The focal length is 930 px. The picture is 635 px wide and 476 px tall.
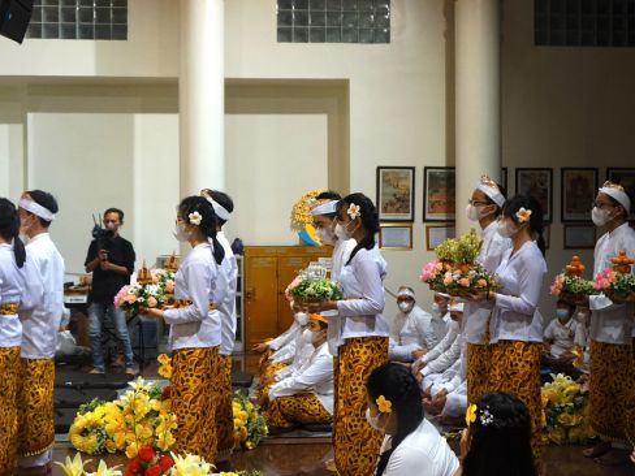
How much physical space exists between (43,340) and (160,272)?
3.13 feet

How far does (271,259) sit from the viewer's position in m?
12.1

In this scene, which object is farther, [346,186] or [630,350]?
[346,186]

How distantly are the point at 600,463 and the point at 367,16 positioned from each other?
25.3 feet

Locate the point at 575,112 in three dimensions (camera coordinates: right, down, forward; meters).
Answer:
(3.51, -1.71, 12.65)

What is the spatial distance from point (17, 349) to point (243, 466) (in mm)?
1830

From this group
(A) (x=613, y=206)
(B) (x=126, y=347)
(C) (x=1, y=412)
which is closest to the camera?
(C) (x=1, y=412)

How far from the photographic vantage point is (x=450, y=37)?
12.6m

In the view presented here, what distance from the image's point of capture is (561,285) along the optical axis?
6.40 meters

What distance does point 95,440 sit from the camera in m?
6.85

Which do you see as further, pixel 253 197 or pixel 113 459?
pixel 253 197

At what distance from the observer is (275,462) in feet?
21.9

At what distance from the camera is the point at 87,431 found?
6905 millimetres

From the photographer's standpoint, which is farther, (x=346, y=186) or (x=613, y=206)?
(x=346, y=186)

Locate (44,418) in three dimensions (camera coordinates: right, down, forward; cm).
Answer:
(-180, 119, 613)

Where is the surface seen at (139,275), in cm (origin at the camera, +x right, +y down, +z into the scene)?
(-113, 24, 590)

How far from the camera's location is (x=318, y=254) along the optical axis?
12321mm

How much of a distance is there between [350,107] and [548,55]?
9.15ft

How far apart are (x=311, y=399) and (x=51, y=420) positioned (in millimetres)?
2187

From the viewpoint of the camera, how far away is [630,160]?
12.7 meters

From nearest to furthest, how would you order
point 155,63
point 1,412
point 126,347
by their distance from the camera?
point 1,412 → point 126,347 → point 155,63

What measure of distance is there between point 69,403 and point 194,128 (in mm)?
4427

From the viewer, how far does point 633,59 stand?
12.7 meters
